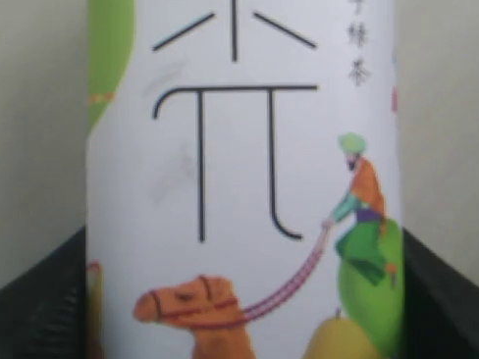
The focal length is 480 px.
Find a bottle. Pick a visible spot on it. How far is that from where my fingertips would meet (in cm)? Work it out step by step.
Where the fingertips would meet: at (253, 246), depth ≈ 12.0 cm
Bottle: at (244, 242), depth ≈ 7.7 cm
Forward = object depth - fingertip depth = 7.7 - 12.0 = -4.3 cm
Right of the fingertips ≈ -0.2 cm
Down from the fingertips ≈ -1.2 cm
Straight-line distance = √(forward² + right² + down²) = √((-4.3)² + (-0.2)² + (-1.2)²) = 4.5 cm
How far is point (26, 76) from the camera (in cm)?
14.8
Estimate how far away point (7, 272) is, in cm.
14.4
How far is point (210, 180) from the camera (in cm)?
7.8
